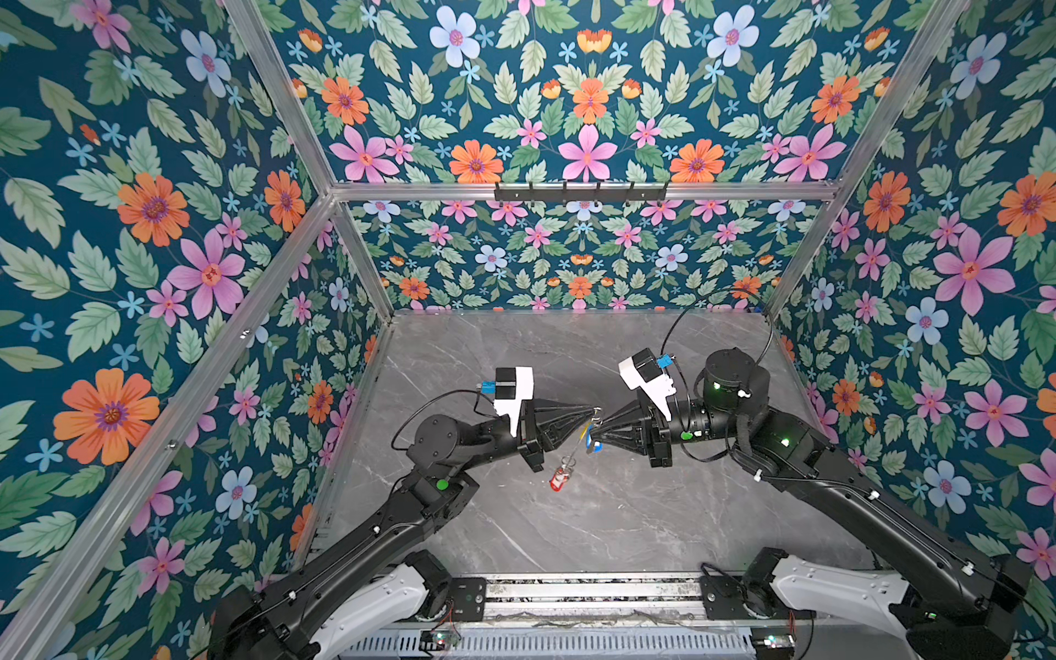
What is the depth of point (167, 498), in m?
0.590
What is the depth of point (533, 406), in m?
0.541
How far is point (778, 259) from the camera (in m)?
1.128
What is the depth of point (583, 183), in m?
0.961
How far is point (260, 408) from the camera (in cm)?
77.1
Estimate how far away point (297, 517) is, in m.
0.870
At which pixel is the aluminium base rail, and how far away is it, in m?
(511, 600), 0.767 m
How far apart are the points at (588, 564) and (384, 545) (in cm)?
46.1
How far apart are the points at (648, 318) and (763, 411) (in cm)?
73.7
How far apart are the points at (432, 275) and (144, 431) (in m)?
0.723
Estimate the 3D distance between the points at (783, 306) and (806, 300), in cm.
10.7
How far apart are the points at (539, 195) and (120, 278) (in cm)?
71.7
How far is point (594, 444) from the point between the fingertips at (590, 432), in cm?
2.2
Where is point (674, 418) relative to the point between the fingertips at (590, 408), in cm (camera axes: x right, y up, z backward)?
10.7, -1.1, 2.1
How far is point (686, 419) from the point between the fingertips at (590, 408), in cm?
12.5
